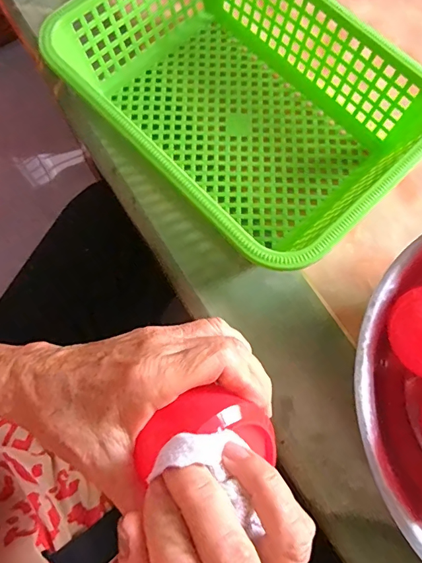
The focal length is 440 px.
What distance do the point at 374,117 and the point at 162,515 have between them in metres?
0.371

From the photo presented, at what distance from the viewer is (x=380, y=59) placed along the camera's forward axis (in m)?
0.362

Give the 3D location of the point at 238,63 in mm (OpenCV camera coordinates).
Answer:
(29, -226, 443)

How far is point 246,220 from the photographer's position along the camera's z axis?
15.60 inches

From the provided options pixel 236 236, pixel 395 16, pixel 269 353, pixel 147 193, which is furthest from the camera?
pixel 395 16

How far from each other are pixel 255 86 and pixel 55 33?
0.190 meters

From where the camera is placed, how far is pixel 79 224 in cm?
49.4

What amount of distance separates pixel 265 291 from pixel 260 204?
0.263ft

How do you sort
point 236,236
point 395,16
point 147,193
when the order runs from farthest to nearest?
point 395,16 → point 147,193 → point 236,236

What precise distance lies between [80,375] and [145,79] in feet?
1.071

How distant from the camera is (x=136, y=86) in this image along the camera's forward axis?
0.435 meters

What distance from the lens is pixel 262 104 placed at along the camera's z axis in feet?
1.406

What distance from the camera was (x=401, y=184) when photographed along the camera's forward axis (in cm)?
40.8

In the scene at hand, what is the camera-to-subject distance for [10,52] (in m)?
1.046

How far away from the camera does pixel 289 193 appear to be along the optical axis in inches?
15.86

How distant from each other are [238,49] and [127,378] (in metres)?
0.377

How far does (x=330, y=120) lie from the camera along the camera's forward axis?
0.424 meters

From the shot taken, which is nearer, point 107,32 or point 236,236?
point 236,236

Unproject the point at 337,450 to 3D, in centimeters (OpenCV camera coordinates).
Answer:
(10.1, 13.3, 35.0)

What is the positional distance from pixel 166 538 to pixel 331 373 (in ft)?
0.736

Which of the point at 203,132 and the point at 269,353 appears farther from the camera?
the point at 203,132

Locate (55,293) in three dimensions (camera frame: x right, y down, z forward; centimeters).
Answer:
(-16.4, 1.2, 47.4)
